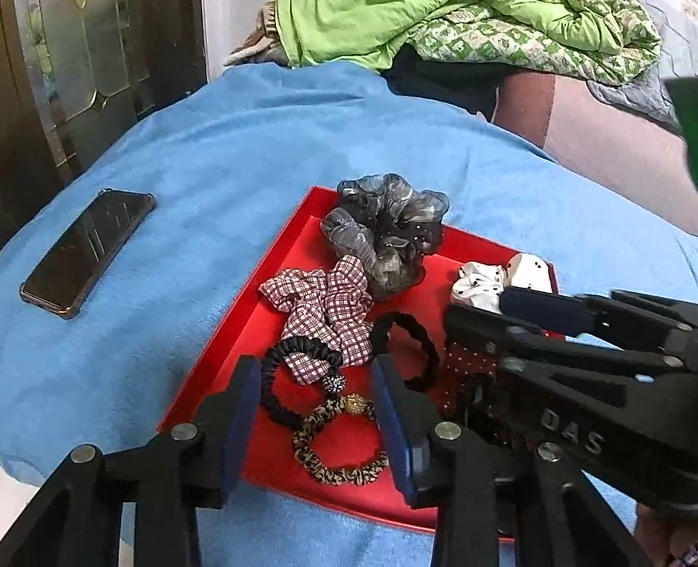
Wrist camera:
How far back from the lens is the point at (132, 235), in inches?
10.9 in.
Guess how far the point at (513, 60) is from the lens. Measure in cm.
50.9 cm.
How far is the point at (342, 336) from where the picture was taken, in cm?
21.2 cm.
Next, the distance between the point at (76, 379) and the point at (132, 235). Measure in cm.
14.9 cm.
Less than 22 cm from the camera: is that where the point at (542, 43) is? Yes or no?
No.
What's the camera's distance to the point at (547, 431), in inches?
2.9 in.
